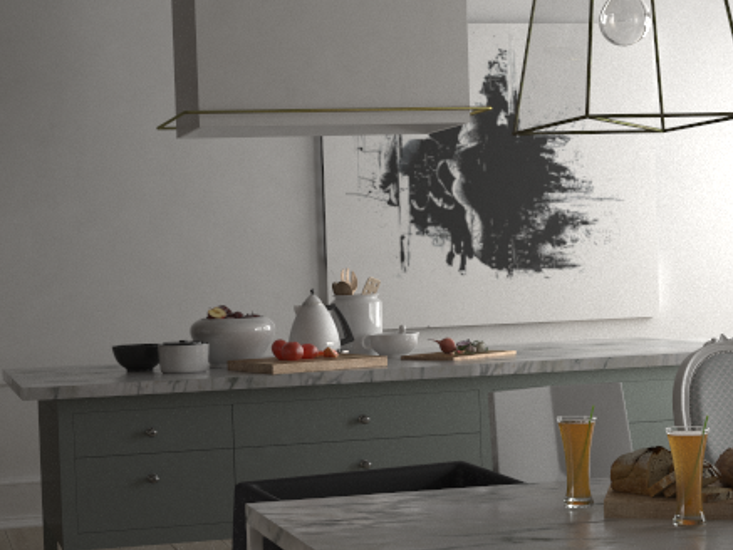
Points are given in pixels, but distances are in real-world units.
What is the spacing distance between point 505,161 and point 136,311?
5.75 ft

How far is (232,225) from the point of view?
6.29 metres

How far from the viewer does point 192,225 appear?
6.24 meters

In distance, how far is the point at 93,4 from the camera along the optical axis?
20.1 ft

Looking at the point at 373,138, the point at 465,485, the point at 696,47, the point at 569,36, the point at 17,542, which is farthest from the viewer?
the point at 696,47

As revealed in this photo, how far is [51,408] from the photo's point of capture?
4.44m

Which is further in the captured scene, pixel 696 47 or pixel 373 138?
pixel 696 47

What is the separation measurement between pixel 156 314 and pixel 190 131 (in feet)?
5.14

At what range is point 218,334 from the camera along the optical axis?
461cm

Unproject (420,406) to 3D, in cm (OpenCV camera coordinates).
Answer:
(16, 40, 457)

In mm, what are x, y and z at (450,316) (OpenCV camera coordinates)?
(362, 181, 6547)

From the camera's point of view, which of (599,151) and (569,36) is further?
(599,151)

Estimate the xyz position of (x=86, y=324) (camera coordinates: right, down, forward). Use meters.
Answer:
(-1.16, 0.21, 6.11)

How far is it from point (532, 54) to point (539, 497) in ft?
2.75

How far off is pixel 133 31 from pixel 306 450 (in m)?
2.43

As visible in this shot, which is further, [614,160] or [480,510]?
[614,160]

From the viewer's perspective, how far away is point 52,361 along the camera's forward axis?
606 cm

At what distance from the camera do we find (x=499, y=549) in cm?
238

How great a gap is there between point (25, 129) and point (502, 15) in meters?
2.16

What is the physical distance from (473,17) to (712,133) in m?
1.25

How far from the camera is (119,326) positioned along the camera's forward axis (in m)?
6.15

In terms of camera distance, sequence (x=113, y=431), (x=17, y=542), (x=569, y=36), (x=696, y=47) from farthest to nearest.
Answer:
1. (x=696, y=47)
2. (x=17, y=542)
3. (x=113, y=431)
4. (x=569, y=36)

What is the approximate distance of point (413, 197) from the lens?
21.3ft
